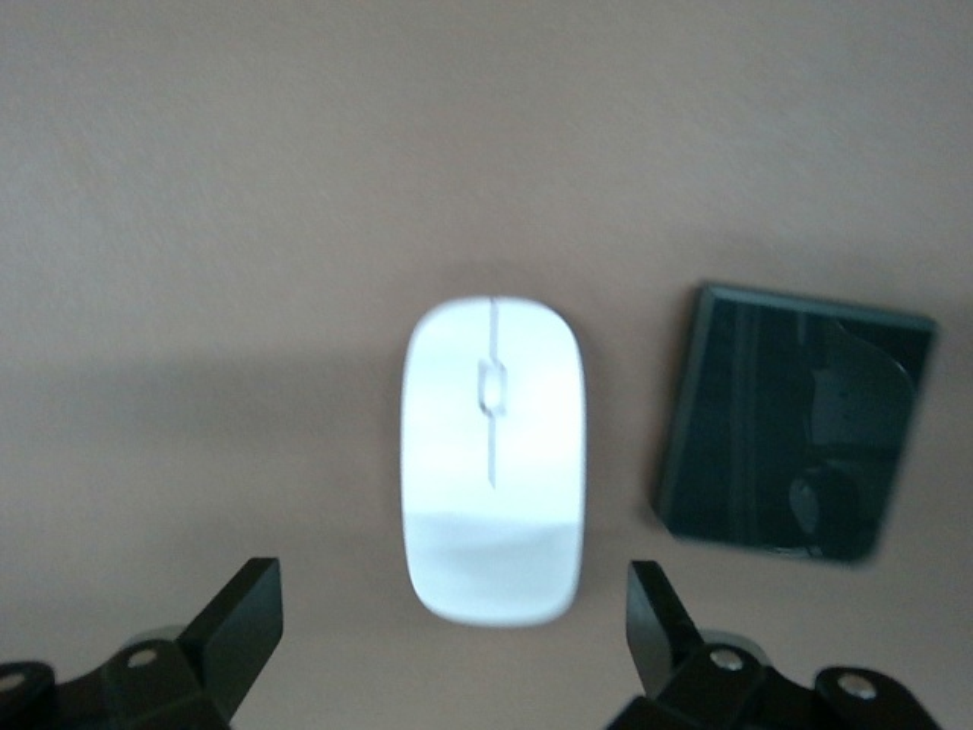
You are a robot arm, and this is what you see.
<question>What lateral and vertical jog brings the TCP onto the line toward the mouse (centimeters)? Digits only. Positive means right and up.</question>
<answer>[+1, +3]</answer>
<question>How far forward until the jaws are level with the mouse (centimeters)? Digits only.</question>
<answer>2</answer>
